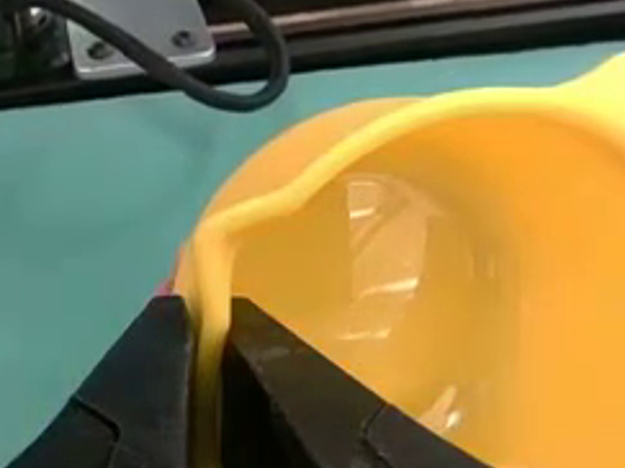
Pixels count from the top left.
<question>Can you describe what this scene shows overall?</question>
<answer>Dark gripper fingers are holding the rim of a yellow-orange container, which fills much of the view. Behind it is a teal surface, with a dark cable and a metal bracket near the top edge.</answer>
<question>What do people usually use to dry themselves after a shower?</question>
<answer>A towel.</answer>
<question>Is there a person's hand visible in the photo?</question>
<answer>No, none is visible.</answer>
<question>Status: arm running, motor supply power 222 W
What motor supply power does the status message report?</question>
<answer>The reported motor supply power is 222 W.</answer>
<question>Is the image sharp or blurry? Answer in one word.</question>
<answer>Blurry</answer>
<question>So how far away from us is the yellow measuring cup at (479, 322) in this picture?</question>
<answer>14.5 centimeters</answer>
